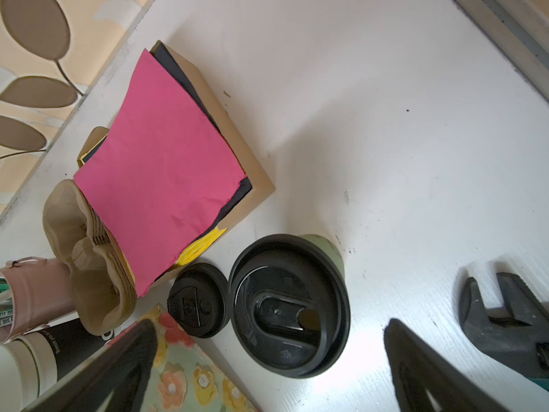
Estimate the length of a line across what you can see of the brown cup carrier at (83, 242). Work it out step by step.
Actual size ≈ 21.4 cm
Edge pixels: (59, 182), (117, 325)
Size in pixels = √((117 − 59)² + (325 − 182)²) = 154 px
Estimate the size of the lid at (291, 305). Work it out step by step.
Actual size ≈ 7.8 cm
Edge pixels: (232, 313), (348, 299)
Size in pixels = √((348 − 232)² + (313 − 299)²) = 117 px
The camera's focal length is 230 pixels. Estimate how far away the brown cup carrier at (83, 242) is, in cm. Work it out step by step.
Depth = focal length × actual size ÷ size in pixels = 230 × 21.4 ÷ 154 = 32.0 cm
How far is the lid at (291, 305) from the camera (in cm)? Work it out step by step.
Depth = focal length × actual size ÷ size in pixels = 230 × 7.8 ÷ 117 = 15.3 cm
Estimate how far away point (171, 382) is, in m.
0.252
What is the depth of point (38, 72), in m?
0.377
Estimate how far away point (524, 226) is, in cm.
19.4
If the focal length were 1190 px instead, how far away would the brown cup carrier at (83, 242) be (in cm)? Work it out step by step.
Depth = focal length × actual size ÷ size in pixels = 1190 × 21.4 ÷ 154 = 165.4 cm
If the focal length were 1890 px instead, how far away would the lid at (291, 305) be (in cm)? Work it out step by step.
Depth = focal length × actual size ÷ size in pixels = 1890 × 7.8 ÷ 117 = 126.0 cm
